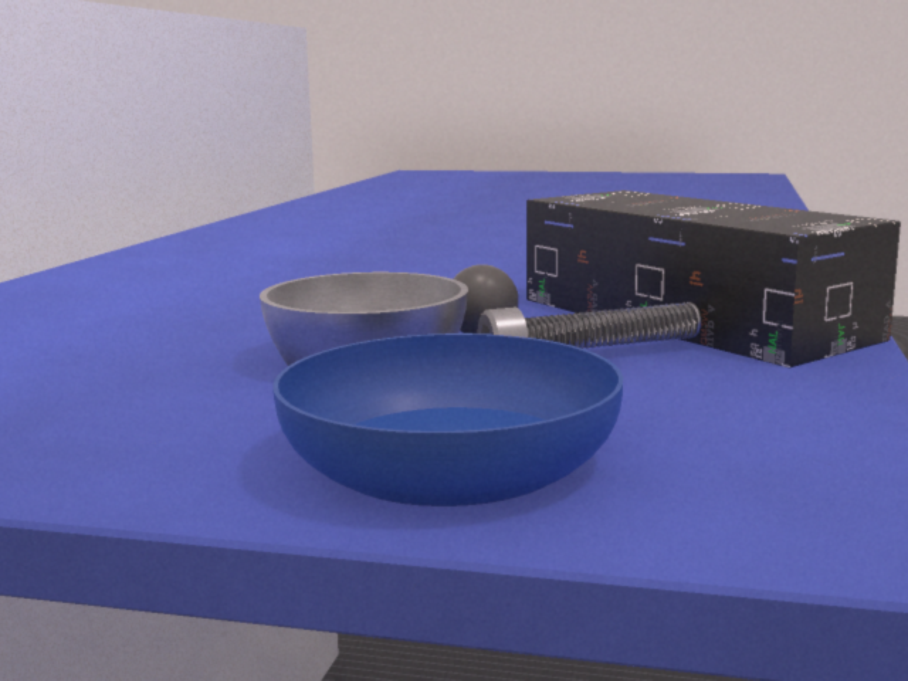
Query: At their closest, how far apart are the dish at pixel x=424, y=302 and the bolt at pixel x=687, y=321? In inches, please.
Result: 0.3
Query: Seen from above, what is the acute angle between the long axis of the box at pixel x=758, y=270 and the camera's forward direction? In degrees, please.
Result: 35
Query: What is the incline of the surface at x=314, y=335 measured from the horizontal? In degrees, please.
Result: 77
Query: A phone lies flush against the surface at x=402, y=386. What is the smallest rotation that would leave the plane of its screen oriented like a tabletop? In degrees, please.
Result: 55
